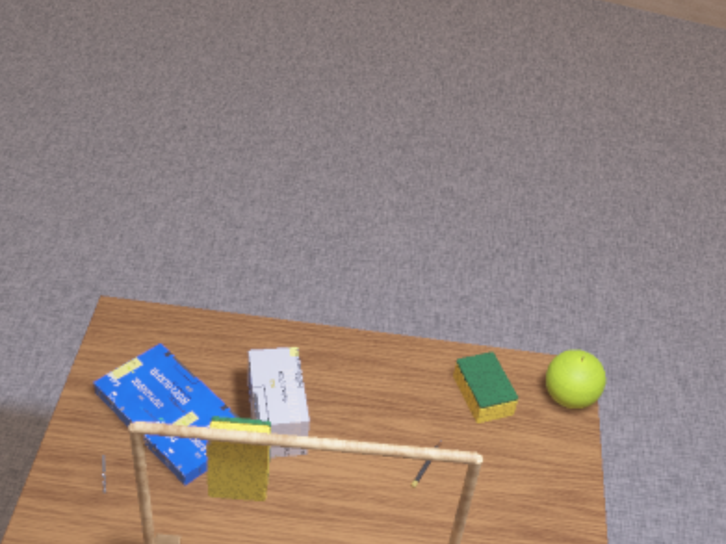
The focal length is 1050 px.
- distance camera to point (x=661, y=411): 2.38 m
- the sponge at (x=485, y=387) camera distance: 1.45 m
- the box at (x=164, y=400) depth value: 1.41 m
